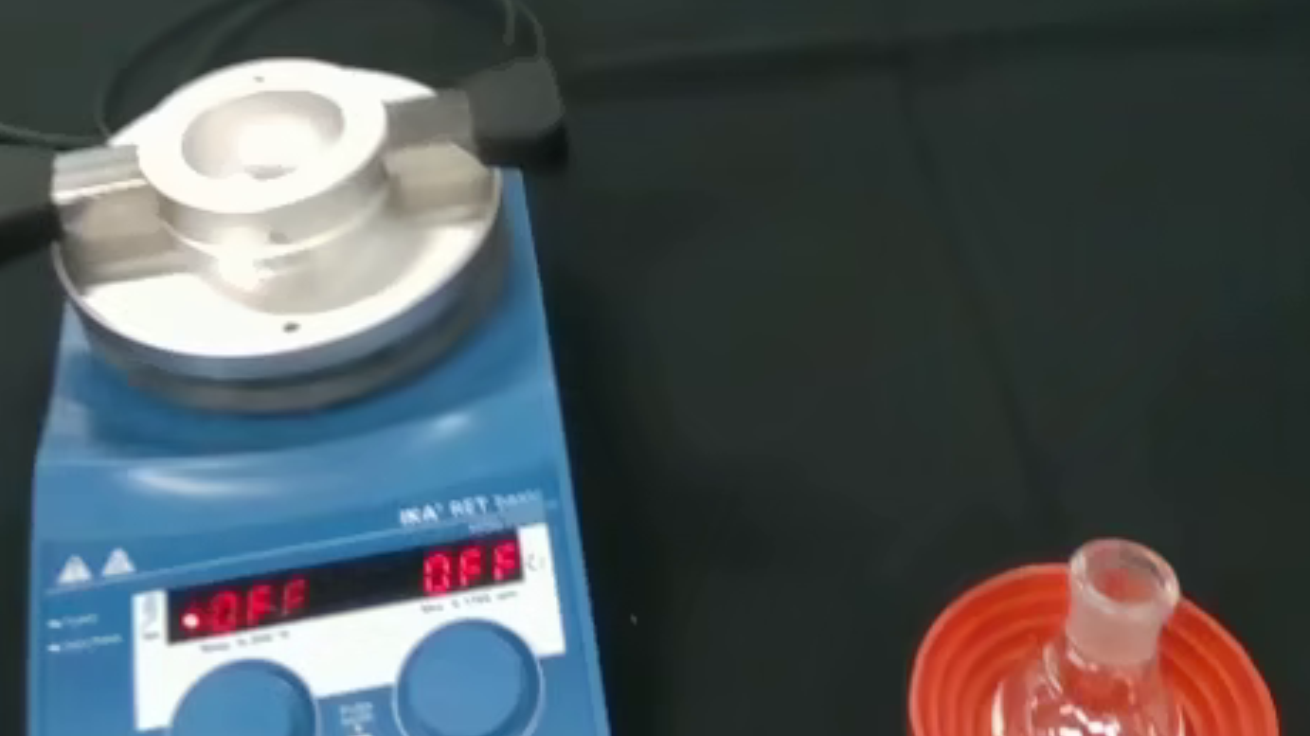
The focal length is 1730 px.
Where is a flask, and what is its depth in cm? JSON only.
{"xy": [1092, 706], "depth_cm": 44.9}
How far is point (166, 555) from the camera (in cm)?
50.6
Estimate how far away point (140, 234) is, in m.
0.547
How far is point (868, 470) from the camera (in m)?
0.588
